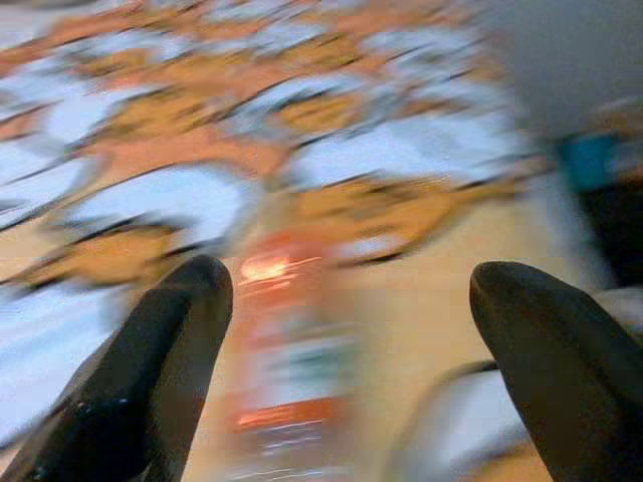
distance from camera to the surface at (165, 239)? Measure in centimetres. The depth is 26.8 centimetres.
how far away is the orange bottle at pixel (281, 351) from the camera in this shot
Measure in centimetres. It's about 19.0 centimetres away.
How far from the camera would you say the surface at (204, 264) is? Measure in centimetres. Roughly 9.8 centimetres from the viewpoint.
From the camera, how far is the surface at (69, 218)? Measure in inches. I'd estimate 11.4 inches.
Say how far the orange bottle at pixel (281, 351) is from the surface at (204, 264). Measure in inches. Straight line: 4.1 inches.
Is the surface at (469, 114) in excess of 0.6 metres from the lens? no
